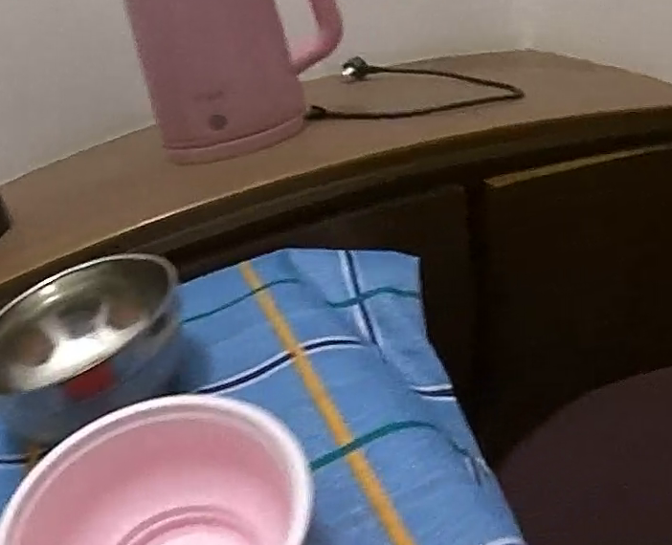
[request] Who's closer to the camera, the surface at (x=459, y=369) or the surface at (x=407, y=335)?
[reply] surface at (x=407, y=335)
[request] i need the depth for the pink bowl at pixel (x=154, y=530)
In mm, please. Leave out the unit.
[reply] 221
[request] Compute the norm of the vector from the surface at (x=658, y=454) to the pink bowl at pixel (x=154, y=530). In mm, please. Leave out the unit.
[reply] 354
